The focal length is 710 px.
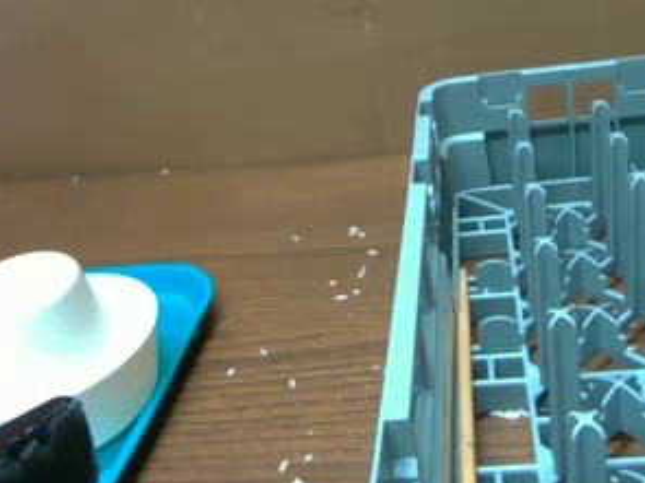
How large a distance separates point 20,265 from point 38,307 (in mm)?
39

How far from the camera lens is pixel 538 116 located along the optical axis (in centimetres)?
49.2

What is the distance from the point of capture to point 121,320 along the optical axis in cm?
38.4

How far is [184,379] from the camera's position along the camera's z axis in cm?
42.1

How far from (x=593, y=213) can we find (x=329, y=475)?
0.255m

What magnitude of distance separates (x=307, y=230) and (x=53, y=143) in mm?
329

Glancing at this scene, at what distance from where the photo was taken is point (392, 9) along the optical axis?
0.570 metres

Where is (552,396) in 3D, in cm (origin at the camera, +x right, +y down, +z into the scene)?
(9.4, 6.3, 28.5)

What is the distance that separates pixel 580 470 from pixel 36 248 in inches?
19.95

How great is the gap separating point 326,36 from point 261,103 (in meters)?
0.092

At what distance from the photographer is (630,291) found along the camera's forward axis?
374 millimetres

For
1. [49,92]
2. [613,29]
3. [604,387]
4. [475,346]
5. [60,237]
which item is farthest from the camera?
[49,92]

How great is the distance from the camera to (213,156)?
0.693 m

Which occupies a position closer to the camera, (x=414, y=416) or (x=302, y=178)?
(x=414, y=416)

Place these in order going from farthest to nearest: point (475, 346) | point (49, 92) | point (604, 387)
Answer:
point (49, 92) → point (475, 346) → point (604, 387)

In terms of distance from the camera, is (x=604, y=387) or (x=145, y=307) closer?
(x=604, y=387)

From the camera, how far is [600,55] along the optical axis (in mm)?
543

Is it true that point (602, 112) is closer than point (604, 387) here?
No

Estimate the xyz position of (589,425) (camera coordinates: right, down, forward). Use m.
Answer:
(0.082, 0.056, 0.213)

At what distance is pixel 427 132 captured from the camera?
39.9cm

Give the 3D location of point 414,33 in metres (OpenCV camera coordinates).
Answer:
(0.077, -0.173, 0.577)

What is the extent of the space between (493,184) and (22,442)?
0.450 metres

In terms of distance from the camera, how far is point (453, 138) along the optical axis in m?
0.485
